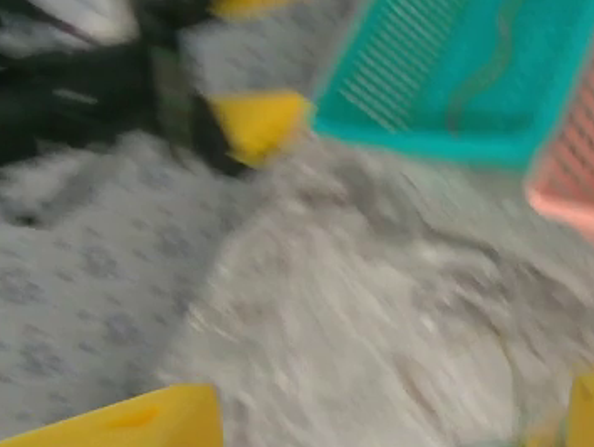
1. How much distance separates the camera from the spot at pixel (x=539, y=224)?
498 mm
2. Depth comparison between the spot at pixel (x=177, y=42) and the spot at pixel (x=240, y=306): which is farther?
the spot at pixel (x=240, y=306)
3. I need to know which is nearer the camera, the spot at pixel (x=178, y=414) or the spot at pixel (x=354, y=105).
the spot at pixel (x=178, y=414)
4. how much further back is the spot at pixel (x=195, y=323) compared to the spot at pixel (x=499, y=402)
305 mm
5. How far from the spot at pixel (x=499, y=402) is the spot at pixel (x=240, y=306)?
332 mm
